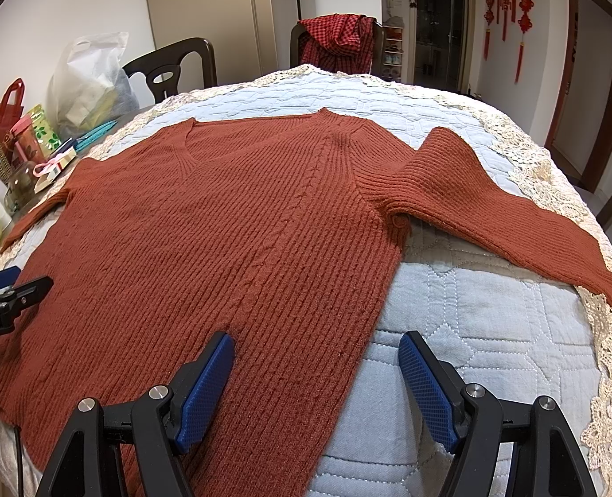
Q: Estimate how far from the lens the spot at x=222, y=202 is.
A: about 7.3 inches
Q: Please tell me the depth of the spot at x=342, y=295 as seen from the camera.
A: about 4.9 inches
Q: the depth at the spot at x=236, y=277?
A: about 5.4 inches
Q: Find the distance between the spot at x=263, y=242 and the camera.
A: about 6.0 inches
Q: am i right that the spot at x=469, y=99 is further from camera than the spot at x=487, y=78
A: no
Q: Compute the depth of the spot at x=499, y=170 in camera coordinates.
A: about 8.2 inches
